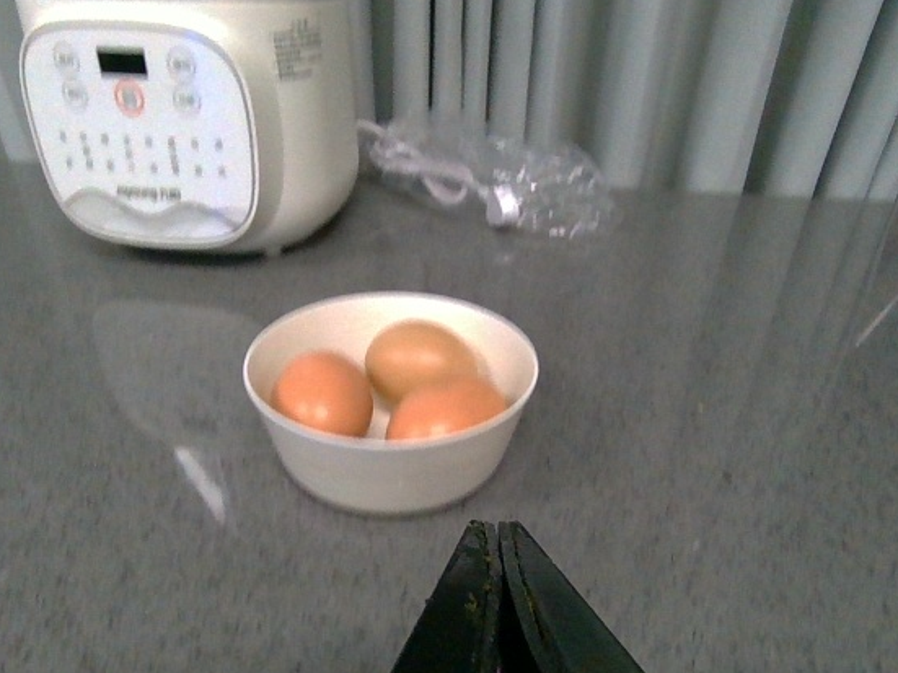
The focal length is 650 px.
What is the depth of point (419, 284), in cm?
44.6
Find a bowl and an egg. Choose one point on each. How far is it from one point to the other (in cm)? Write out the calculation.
Bowl: pixel (372, 475), depth ≈ 23.0 cm
Egg: pixel (321, 390), depth ≈ 25.7 cm
Gap across the image ≈ 3.7 cm
Depth gap = 25.7 - 23.0 = 2.7 cm
Straight-line distance = sqrt(gap across the image^2 + depth gap^2) = sqrt(3.7^2 + 2.7^2) = 4.6 cm
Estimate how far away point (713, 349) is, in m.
0.375
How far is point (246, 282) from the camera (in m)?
0.440
